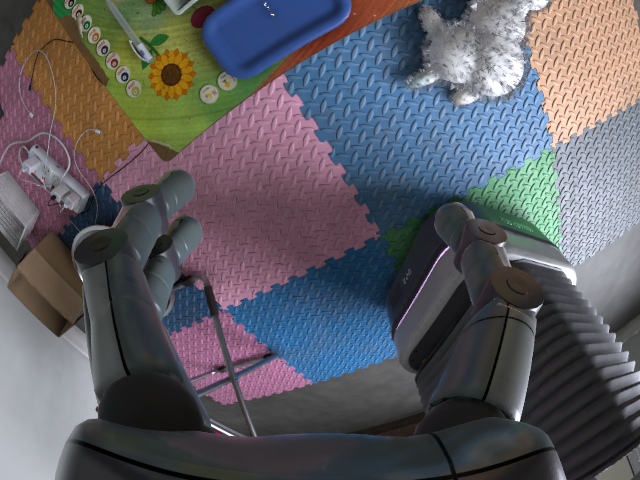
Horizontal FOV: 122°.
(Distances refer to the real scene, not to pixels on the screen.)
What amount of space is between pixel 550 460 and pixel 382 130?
70.4 centimetres

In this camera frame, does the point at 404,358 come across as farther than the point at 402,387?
No

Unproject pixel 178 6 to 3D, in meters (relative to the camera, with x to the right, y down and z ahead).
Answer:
(-0.163, -0.269, 0.246)

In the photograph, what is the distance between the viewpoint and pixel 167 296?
97 millimetres

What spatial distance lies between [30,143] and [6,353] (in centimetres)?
89.1

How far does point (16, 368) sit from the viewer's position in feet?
2.367

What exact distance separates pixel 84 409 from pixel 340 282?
1332 millimetres

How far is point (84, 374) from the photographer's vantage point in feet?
3.397

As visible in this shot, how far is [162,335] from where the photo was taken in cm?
5.2

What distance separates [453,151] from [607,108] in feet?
1.992

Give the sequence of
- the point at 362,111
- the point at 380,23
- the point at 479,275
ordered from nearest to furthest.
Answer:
the point at 479,275 → the point at 380,23 → the point at 362,111

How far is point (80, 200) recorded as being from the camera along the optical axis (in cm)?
69.6

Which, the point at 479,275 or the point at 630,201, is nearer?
the point at 479,275

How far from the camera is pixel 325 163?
707 millimetres

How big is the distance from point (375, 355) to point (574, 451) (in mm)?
928

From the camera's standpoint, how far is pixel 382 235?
32.48 inches

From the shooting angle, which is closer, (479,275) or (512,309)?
(512,309)

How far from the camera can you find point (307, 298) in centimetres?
95.2

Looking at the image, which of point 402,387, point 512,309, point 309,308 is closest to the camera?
point 512,309

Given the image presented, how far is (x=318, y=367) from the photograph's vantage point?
1.188 m

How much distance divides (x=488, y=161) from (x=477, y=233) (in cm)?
73.7

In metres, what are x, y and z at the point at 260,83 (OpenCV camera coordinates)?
(-0.072, -0.191, 0.328)

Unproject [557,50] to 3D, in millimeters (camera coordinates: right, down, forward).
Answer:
(627, -500, 505)
